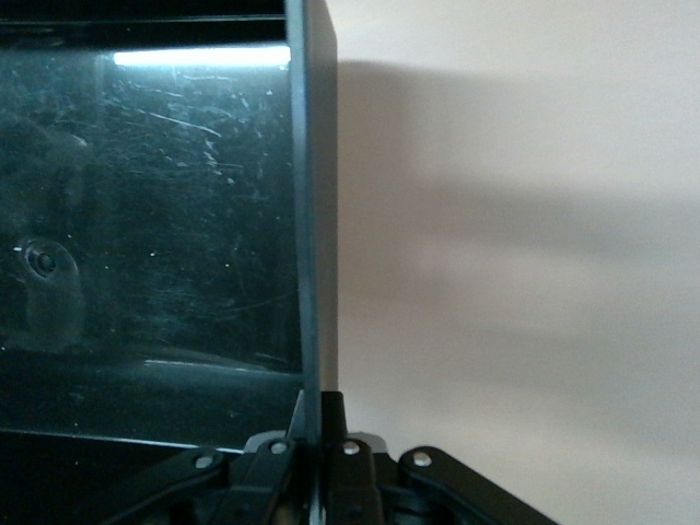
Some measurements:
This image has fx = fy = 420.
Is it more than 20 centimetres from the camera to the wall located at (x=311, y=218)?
No.
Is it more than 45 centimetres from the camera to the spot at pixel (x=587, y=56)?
No.
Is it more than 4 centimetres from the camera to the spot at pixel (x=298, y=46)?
Yes.
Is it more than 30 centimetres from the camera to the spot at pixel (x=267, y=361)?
No.
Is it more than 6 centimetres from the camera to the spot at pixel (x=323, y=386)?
Yes.
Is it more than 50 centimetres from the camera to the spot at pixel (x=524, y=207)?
No.
